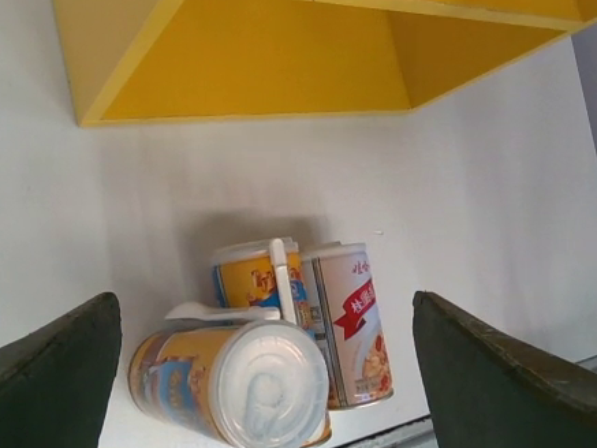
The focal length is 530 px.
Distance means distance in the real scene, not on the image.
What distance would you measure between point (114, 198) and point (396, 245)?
0.28m

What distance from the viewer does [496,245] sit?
61.5 cm

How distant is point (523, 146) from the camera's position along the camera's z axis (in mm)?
685

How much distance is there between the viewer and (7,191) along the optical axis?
1.105 feet

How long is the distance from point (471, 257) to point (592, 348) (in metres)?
0.24

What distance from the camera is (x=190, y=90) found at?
420mm

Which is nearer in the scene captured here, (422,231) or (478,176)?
(422,231)

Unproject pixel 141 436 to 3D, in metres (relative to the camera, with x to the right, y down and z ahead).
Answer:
(-0.108, 0.146, 0.355)

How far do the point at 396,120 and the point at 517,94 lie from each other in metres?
0.23

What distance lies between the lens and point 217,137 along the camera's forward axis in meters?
0.43

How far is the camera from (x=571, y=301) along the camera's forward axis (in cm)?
68.2

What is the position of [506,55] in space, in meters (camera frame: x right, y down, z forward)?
(0.178, -0.145, 0.468)

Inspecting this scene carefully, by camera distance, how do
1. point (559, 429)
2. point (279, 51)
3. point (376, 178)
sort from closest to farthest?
point (559, 429)
point (279, 51)
point (376, 178)

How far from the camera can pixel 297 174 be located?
0.47 metres

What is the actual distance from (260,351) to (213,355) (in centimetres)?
2.3

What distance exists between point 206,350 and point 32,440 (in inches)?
7.07

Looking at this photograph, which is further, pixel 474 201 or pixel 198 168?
pixel 474 201

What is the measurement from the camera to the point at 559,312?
66.2cm

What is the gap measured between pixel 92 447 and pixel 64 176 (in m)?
0.28

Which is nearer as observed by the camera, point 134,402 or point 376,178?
point 134,402

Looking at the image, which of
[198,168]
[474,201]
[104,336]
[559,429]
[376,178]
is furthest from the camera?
[474,201]

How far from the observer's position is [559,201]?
70.9 cm

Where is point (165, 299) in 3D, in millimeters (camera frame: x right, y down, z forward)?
(-97, 55, 383)
